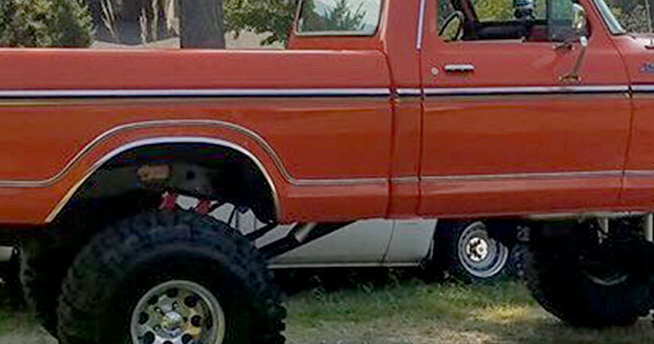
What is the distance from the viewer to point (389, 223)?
348 inches

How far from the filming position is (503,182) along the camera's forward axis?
21.3 ft

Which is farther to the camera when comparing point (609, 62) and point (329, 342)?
point (329, 342)

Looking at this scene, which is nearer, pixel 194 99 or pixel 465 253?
pixel 194 99

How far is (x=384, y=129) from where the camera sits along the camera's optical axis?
20.5 feet

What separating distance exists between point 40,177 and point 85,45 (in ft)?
118

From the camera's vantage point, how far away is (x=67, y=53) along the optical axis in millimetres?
5899

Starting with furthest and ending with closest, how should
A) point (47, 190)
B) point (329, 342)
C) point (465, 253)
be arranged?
point (465, 253) → point (329, 342) → point (47, 190)

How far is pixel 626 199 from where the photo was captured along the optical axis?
671cm

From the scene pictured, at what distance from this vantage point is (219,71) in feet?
19.9

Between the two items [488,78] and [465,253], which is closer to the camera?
[488,78]

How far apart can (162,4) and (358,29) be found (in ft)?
36.7

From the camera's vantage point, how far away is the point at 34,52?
5.85 metres

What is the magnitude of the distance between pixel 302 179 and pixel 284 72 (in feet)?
1.65

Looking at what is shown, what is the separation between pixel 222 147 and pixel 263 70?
15.7 inches

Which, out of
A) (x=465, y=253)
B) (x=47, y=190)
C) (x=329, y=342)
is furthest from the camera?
(x=465, y=253)

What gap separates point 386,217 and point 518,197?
654 mm

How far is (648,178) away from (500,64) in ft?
3.22

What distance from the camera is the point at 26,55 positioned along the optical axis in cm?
586

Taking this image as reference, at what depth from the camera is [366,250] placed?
890 cm

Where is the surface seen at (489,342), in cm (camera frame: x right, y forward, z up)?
(99, 810, -103)

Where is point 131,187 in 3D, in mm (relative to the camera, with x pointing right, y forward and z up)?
(-941, 6500, -73)

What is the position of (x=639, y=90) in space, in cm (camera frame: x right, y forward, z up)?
(156, 664, 41)
